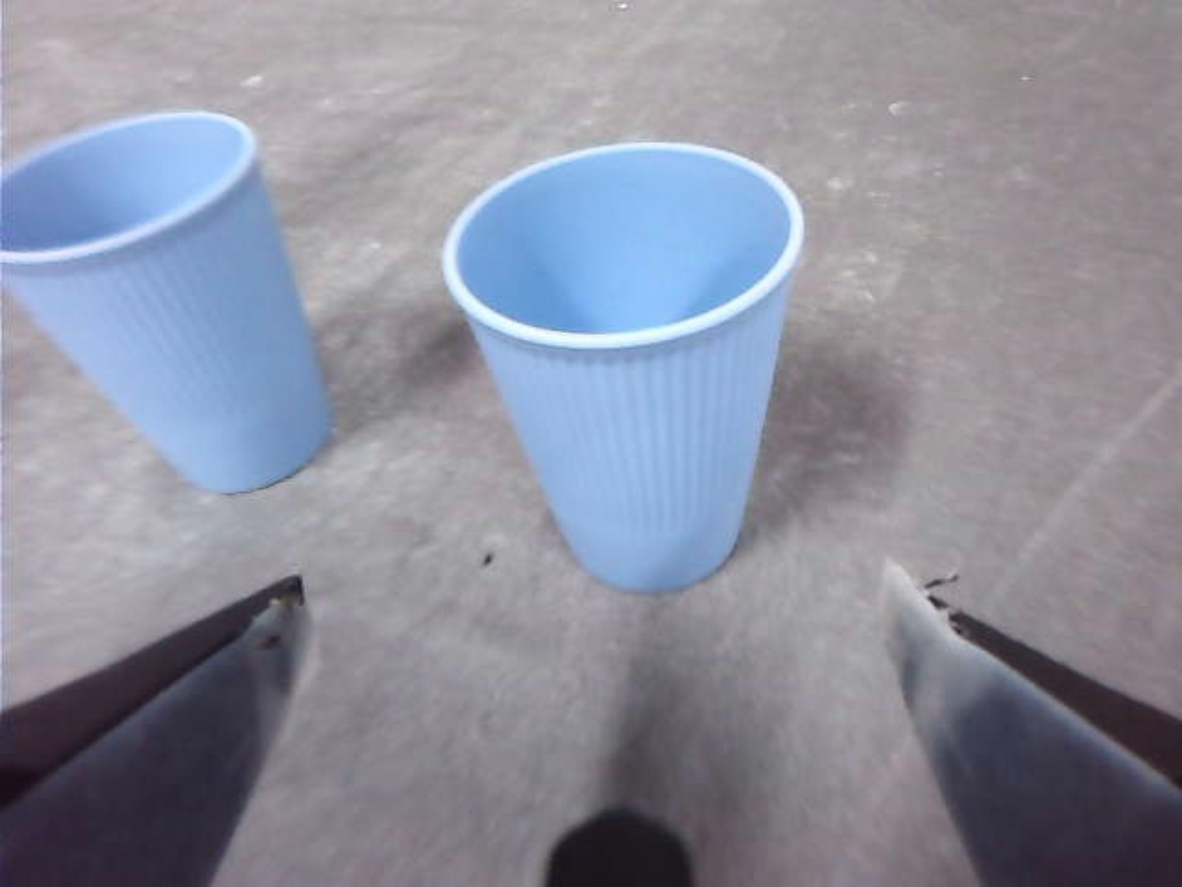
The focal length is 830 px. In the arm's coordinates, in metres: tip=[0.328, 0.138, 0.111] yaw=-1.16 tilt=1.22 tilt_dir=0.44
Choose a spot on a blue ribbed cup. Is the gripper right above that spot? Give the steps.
Blue ribbed cup: at (617, 276)
Where the gripper would land: (631, 853)
Gap right in the image: about 0.002 m
Gap up in the image: about 0.128 m
Image right, in the arm's axes = (cos(yaw), sin(yaw)) = (cos(-1.16), sin(-1.16)) = (0.399, -0.917)
Image up, in the arm's axes = (-sin(yaw), cos(yaw)) = (0.917, 0.399)
Move = gap right * image right + gap up * image up = 0.002 * (0.399, -0.917) + 0.128 * (0.917, 0.399) = (0.118, 0.049) m
Target = tip + move = (0.328, 0.138) + (0.118, 0.049) = (0.446, 0.187) m
Distance to move = sqrt(0.118^2 + 0.049^2) = 0.128 m
Lined up (within 0.02 m)? 0.128 >= 0.02, so no
